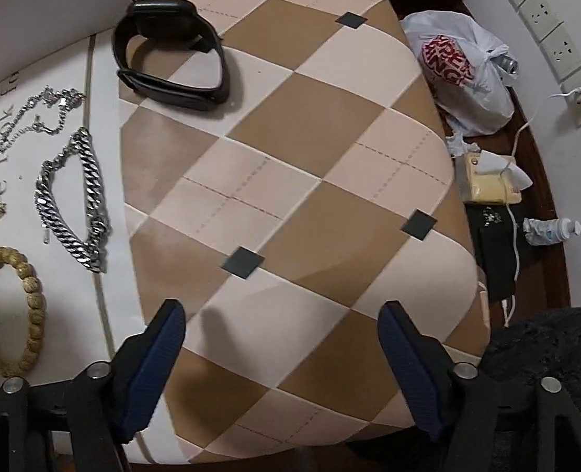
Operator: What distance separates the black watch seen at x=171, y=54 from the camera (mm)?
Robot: approximately 150mm
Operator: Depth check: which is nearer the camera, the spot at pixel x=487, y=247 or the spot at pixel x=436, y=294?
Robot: the spot at pixel x=436, y=294
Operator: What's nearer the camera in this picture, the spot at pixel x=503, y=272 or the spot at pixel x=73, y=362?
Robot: the spot at pixel x=73, y=362
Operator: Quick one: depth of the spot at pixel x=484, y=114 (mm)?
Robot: approximately 515mm
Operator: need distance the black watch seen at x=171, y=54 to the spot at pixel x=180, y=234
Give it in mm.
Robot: approximately 101mm
